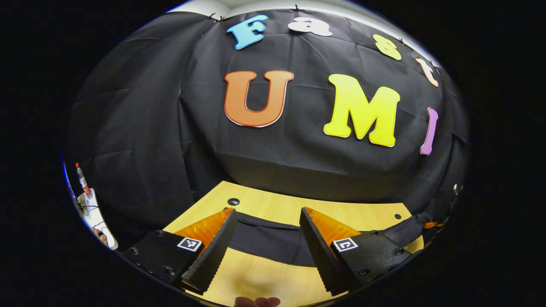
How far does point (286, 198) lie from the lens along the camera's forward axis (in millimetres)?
612

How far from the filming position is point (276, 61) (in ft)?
1.53

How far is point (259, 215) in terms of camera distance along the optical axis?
1.564 ft

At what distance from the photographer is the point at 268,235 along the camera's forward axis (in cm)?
37.9

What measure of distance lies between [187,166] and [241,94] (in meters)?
0.55

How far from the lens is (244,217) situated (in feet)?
1.47

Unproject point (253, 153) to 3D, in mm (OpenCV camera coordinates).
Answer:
(-85, -17, 595)

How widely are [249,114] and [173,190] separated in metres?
0.66

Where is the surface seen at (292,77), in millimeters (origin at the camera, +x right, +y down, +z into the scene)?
(82, -371, 472)

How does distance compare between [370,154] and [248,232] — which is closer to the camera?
[248,232]

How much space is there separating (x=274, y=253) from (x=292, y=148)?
0.44 metres

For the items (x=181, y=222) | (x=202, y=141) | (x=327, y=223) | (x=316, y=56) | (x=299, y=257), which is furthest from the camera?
(x=202, y=141)

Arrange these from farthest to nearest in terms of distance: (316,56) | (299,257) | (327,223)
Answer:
(316,56) → (299,257) → (327,223)

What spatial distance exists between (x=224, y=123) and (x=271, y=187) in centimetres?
41.3

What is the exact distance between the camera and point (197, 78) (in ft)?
1.71

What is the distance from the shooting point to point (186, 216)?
1.282 ft

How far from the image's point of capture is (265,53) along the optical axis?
46.7 cm

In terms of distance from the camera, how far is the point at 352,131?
0.47 meters

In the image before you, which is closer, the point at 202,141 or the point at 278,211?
the point at 278,211

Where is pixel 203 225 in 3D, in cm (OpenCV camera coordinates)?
(-6.2, 7.0, 9.7)

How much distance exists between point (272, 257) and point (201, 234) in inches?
13.10

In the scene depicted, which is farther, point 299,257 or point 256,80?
point 256,80

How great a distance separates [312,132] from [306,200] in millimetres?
357
